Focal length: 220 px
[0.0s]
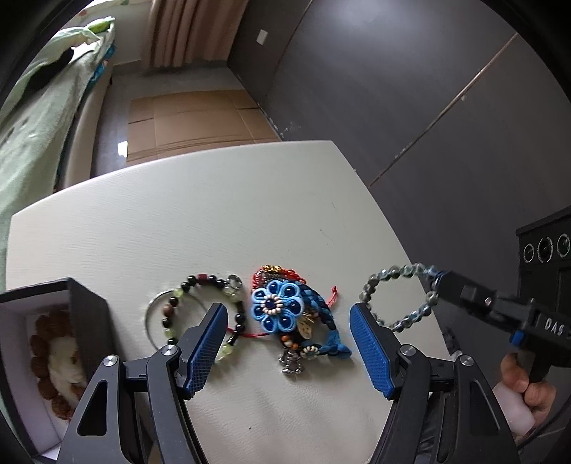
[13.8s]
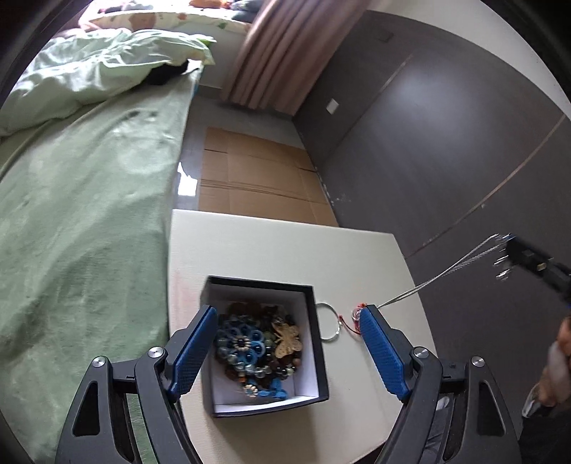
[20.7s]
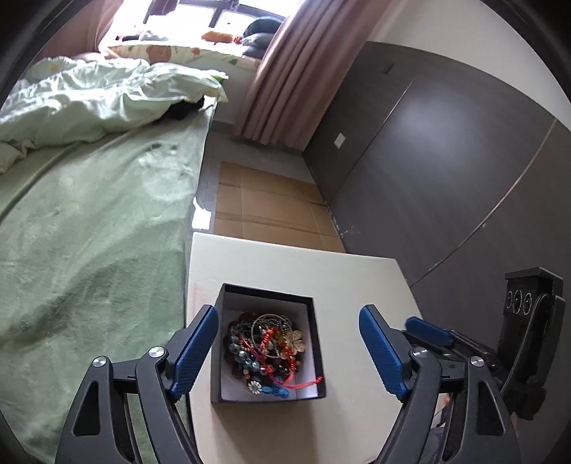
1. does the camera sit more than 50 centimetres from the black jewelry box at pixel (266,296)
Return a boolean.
false
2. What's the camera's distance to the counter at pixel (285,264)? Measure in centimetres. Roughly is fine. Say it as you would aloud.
thirty-three centimetres
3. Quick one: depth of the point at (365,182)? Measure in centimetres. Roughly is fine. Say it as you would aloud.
one hundred five centimetres
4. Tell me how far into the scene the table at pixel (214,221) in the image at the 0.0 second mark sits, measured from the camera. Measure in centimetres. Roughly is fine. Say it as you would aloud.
eighteen centimetres
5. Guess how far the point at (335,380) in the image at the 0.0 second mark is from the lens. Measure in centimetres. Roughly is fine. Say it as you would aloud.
fifteen centimetres
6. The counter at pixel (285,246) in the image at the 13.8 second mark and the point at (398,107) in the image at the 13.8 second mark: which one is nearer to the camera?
the counter at pixel (285,246) in the image at the 13.8 second mark
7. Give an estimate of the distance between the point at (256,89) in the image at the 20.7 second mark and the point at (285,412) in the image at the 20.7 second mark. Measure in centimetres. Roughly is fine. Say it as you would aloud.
one hundred fifty-seven centimetres
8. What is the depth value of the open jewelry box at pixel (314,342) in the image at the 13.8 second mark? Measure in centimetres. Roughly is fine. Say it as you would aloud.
nineteen centimetres
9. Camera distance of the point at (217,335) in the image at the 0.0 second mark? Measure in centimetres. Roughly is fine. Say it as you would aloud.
ten centimetres
